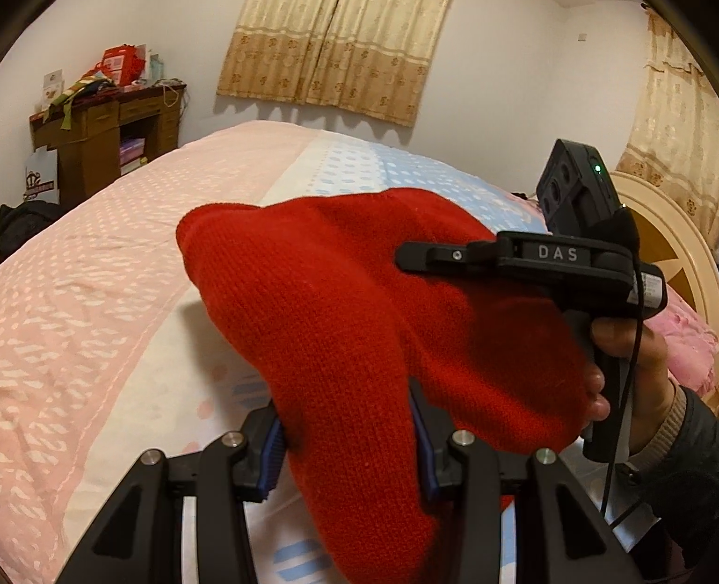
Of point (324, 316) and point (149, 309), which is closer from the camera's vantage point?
point (324, 316)

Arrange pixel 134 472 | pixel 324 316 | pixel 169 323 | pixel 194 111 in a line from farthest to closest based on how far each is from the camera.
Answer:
pixel 194 111, pixel 169 323, pixel 324 316, pixel 134 472

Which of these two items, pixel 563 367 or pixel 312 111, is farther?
pixel 312 111

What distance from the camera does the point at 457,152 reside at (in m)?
2.027

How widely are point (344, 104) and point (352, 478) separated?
2.200 metres

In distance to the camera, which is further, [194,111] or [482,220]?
[194,111]

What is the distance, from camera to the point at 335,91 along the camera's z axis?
1660mm

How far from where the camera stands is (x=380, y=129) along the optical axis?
1.933 meters

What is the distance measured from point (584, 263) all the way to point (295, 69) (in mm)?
2195

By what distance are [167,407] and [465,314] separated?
0.187 meters

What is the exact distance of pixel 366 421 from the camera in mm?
79

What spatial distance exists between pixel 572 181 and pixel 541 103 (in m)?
2.551

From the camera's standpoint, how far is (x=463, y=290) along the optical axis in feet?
0.491

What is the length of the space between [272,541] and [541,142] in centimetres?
253.9

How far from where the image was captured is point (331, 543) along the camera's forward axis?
6.8cm

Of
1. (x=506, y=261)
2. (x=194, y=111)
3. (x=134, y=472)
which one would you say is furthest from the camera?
(x=194, y=111)

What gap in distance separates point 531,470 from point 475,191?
3.564 feet

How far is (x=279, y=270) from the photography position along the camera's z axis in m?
0.104

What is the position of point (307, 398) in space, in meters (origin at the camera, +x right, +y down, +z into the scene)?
(-0.016, 0.033, 0.084)

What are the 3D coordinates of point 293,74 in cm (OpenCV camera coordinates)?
(-44.0, -155.6, 156.1)

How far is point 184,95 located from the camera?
154.8cm

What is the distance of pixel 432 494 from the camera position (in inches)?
2.40

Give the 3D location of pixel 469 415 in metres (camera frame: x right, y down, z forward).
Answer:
(0.052, 0.056, 0.116)
